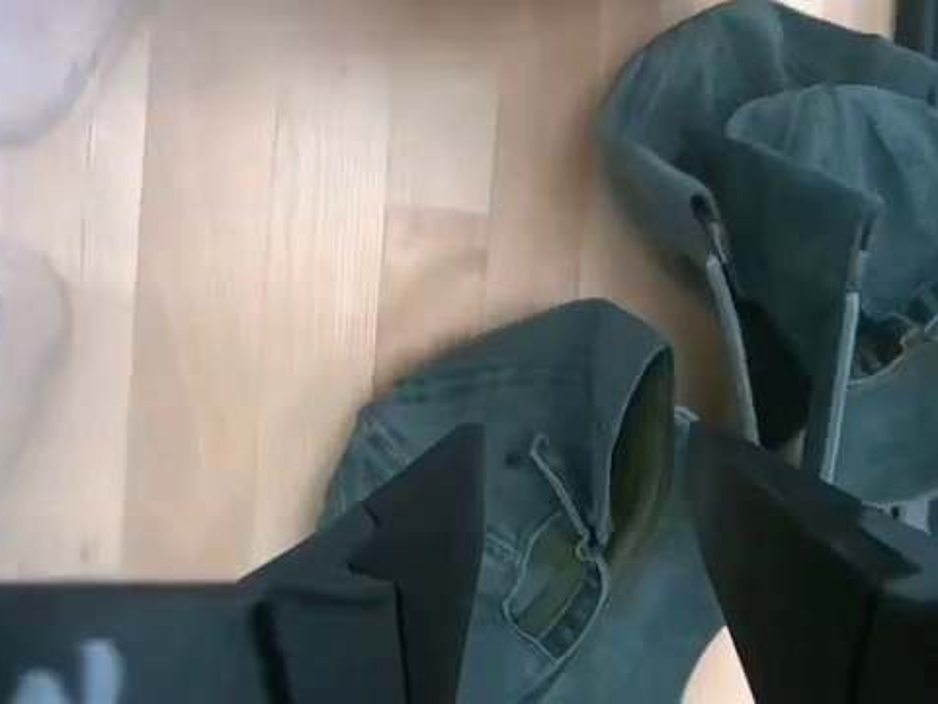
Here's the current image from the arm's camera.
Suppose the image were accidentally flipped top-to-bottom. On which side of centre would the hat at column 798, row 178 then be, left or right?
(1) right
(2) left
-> 1
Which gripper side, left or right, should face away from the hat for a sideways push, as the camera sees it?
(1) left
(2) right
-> 1
